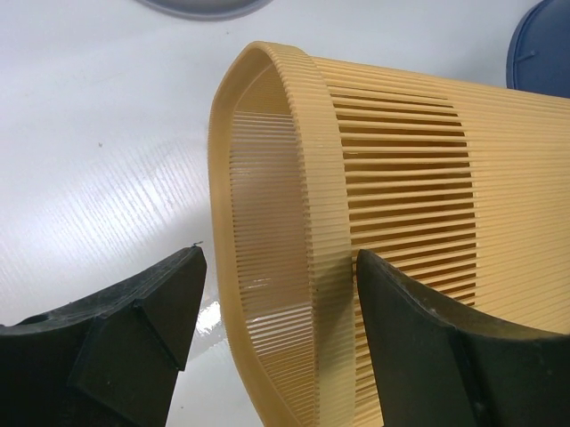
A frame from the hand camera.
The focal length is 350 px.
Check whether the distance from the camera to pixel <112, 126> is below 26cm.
No.

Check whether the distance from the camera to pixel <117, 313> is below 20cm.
Yes.

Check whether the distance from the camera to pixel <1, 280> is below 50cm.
Yes.

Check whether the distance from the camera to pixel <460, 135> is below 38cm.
Yes.

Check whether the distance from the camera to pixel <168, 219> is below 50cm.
Yes.

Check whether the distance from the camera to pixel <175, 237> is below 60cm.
Yes.

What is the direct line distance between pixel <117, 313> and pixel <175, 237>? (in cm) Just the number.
29.3

